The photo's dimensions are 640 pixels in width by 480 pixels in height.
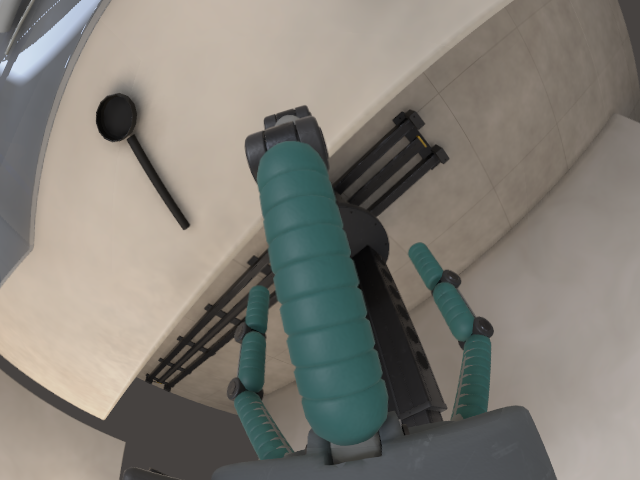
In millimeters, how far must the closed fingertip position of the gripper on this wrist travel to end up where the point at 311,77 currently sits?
138

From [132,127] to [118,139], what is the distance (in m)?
0.022

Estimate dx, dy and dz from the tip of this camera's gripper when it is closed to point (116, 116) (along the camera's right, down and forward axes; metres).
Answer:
(-0.200, -0.114, 0.007)

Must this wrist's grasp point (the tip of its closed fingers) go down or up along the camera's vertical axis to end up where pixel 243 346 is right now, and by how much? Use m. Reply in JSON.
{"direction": "down", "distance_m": 0.071}

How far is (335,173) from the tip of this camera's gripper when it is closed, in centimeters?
93.2

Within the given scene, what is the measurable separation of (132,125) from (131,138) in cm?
1.7

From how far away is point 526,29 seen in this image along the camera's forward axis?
2.262ft

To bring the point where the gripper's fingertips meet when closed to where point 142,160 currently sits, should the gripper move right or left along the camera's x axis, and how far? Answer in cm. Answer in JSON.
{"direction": "left", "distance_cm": 17.7}

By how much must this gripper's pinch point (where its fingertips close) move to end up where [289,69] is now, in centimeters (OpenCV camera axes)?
(-3.0, -14.1, 1.8)

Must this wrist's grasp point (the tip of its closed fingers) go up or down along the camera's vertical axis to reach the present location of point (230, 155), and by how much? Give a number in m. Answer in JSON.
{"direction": "up", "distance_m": 0.075}

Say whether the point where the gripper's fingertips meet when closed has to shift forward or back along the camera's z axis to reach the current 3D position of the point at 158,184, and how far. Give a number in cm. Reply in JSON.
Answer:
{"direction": "forward", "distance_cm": 5.1}

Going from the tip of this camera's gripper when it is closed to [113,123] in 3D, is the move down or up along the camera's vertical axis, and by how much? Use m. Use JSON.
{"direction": "up", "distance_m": 0.109}

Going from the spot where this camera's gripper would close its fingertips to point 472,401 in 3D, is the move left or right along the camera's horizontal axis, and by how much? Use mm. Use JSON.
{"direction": "right", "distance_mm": 59}

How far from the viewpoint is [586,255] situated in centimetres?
86.9

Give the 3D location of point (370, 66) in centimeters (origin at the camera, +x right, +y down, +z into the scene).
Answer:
(4.5, -15.3, 19.7)

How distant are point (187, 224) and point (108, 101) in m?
0.157

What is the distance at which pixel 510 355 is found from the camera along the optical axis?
38.49 inches

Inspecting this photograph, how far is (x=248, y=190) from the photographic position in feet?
0.833

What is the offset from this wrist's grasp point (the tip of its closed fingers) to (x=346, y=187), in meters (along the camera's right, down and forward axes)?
(0.104, -0.209, 0.889)

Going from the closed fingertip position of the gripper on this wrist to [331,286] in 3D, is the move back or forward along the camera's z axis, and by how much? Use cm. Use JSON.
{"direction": "back", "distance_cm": 13.3}
